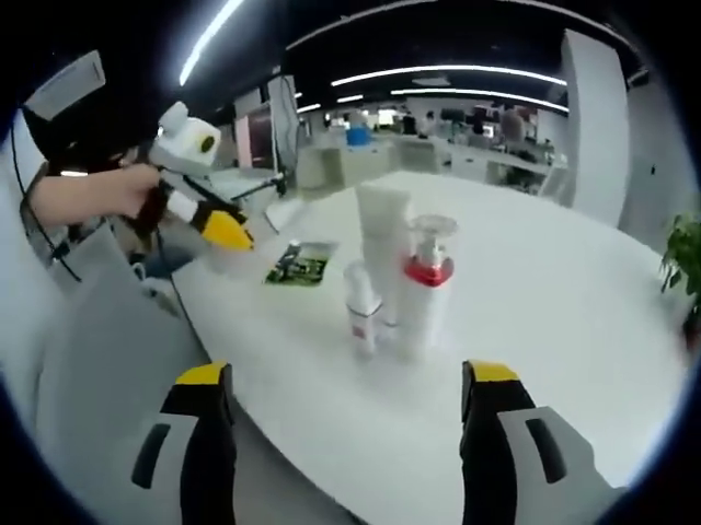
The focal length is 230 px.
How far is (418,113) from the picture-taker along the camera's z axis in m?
3.790

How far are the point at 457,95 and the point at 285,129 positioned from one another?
14.764 ft

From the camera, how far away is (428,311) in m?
0.204

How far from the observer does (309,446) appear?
7.00 inches

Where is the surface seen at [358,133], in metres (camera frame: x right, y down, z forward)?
(0.168, -1.786, 2.818)

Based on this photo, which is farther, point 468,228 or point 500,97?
point 500,97

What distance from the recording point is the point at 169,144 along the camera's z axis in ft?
0.563

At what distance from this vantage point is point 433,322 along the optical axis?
21.2 centimetres

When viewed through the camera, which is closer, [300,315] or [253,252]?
[300,315]

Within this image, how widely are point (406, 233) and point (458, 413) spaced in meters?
0.197

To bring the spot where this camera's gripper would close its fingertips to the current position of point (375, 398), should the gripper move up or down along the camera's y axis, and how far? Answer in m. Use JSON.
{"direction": "down", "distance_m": 0.091}

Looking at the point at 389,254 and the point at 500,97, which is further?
the point at 500,97

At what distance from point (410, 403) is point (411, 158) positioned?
2276mm

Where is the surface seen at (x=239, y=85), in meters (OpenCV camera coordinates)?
(-0.336, -0.561, 0.509)

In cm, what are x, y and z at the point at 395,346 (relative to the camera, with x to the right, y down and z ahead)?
(6.3, 10.4, 27.9)

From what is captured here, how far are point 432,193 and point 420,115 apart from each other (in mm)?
4216

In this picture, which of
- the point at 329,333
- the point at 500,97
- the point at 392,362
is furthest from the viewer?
the point at 500,97

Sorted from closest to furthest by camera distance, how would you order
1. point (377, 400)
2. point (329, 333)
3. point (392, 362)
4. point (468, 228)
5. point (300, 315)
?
point (377, 400), point (392, 362), point (329, 333), point (300, 315), point (468, 228)

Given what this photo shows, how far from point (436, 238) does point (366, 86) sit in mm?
5193

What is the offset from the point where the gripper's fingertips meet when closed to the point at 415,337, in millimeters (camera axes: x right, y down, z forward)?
(61, 21, 100)

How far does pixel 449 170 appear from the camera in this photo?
7.008ft

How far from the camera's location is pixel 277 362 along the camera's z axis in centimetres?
27.4

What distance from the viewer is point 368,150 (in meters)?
2.621

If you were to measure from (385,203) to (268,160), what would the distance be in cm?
60.7

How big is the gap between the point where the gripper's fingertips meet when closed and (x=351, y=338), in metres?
0.178

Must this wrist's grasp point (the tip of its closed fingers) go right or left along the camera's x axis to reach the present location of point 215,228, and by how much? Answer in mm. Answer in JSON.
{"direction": "left", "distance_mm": 133}

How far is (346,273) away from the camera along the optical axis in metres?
0.220
